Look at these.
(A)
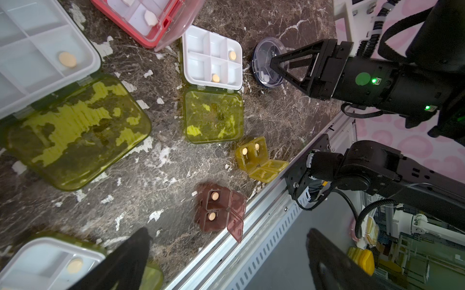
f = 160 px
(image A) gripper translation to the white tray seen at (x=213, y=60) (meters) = left 0.018, up 0.084, forward 0.175
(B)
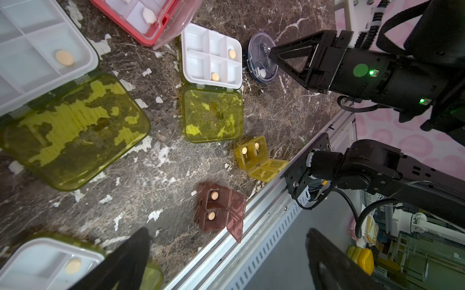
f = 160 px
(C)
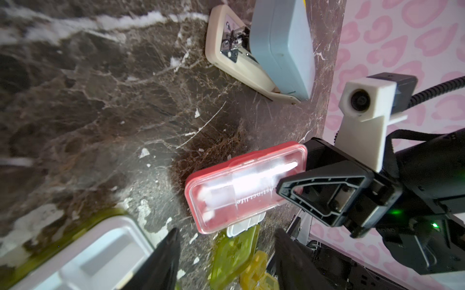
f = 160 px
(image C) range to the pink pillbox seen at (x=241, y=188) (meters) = 0.148
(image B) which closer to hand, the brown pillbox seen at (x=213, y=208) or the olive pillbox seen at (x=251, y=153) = brown pillbox
